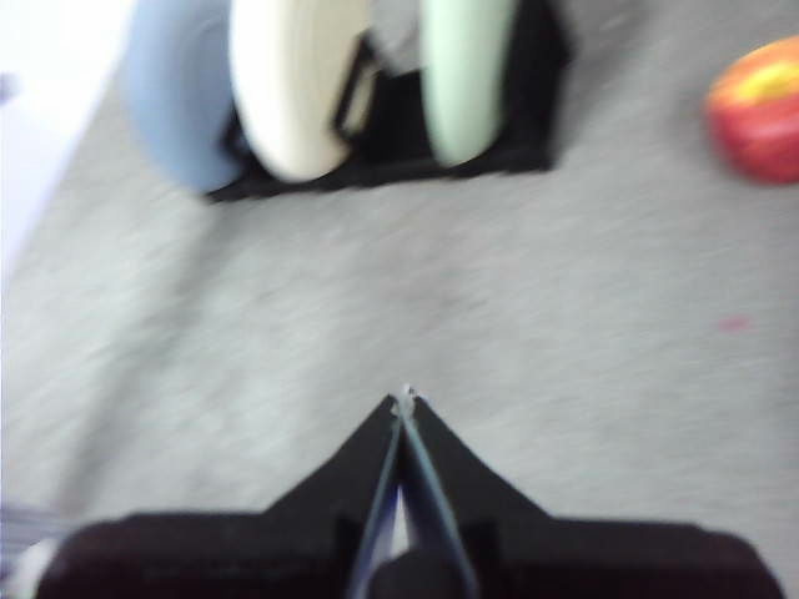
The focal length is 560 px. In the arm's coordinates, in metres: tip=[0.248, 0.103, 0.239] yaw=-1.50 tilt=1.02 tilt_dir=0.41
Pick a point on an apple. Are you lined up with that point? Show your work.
Apple: at (753, 100)
Spot straight below the gripper: (610, 546)
Offset right in the picture ≈ 0.128 m
Offset up in the picture ≈ 0.201 m
Picture right, in the arm's axes = (cos(yaw), sin(yaw)) = (cos(-1.50), sin(-1.50)) = (0.071, -0.997)
Picture up, in the arm's axes = (-sin(yaw), cos(yaw)) = (0.997, 0.071)
Move = offset right × picture right + offset up × picture up = 0.128 × (0.071, -0.997) + 0.201 × (0.997, 0.071) = (0.209, -0.113) m
New position = tip + move = (0.248, 0.103) + (0.209, -0.113) = (0.457, -0.010) m
Distance to move = √(0.209² + (-0.113)²) = 0.238 m
Lined up (within 0.02 m)? 0.238 ≥ 0.02, so no
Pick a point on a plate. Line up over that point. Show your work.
Plate: at (176, 69)
Spot straight below the gripper: (610, 546)
Offset right in the picture ≈ -0.246 m
Offset up in the picture ≈ 0.355 m
Picture right, in the arm's axes = (cos(yaw), sin(yaw)) = (cos(-1.50), sin(-1.50)) = (0.071, -0.997)
Picture up, in the arm's axes = (-sin(yaw), cos(yaw)) = (0.997, 0.071)
Move = offset right × picture right + offset up × picture up = -0.246 × (0.071, -0.997) + 0.355 × (0.997, 0.071) = (0.336, 0.270) m
New position = tip + move = (0.248, 0.103) + (0.336, 0.270) = (0.584, 0.373) m
Distance to move = √(0.336² + 0.270²) = 0.431 m
Lined up already (within 0.02 m)? 0.431 ≥ 0.02, so no
